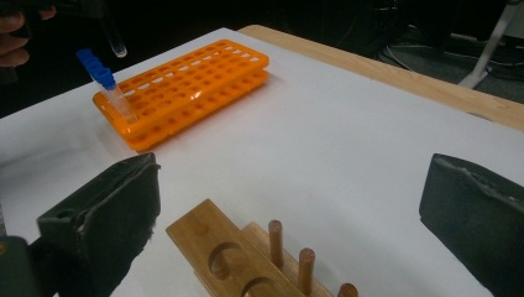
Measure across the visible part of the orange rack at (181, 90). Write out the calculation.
Actual span ≈ 23.9 cm
Edges: (112, 125), (265, 56)
Span in the image = √((265 − 112)² + (125 − 56)²) = 168 px
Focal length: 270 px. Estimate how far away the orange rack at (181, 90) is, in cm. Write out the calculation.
Depth = focal length × actual span ÷ span in the image = 270 × 23.9 ÷ 168 = 38.4 cm
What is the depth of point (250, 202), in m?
0.285
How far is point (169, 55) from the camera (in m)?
0.575
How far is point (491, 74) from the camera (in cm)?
148.4
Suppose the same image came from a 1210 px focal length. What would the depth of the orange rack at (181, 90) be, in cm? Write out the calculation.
Depth = focal length × actual span ÷ span in the image = 1210 × 23.9 ÷ 168 = 172.1 cm
